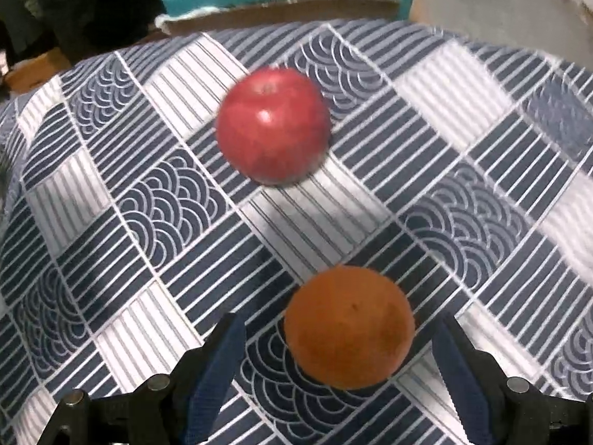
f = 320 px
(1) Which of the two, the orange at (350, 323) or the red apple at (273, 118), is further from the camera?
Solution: The red apple
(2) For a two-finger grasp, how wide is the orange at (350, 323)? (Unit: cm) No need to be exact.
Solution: 6cm
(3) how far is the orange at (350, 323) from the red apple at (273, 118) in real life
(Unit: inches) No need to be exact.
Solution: 4in
